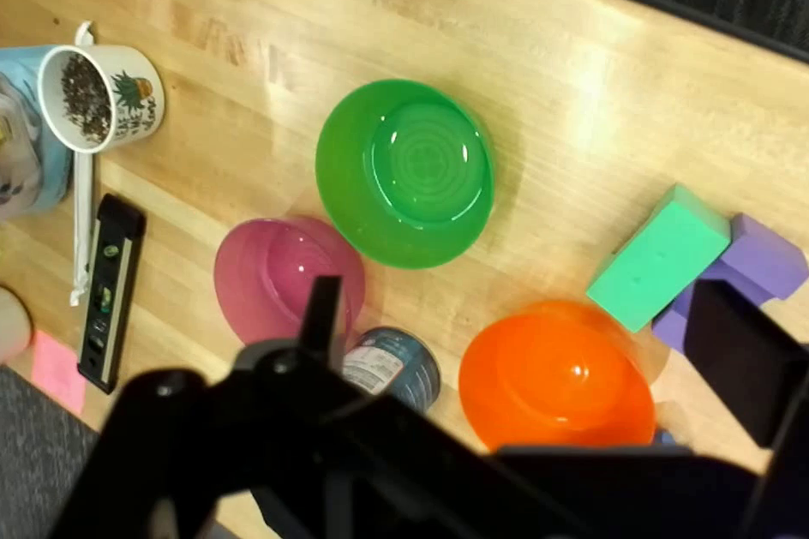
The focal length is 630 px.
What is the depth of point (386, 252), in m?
0.418
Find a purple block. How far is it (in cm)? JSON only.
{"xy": [761, 254], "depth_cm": 31.2}
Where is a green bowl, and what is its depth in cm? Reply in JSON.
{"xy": [403, 143], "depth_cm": 42.4}
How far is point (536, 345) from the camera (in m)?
0.426
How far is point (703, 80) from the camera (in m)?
0.334
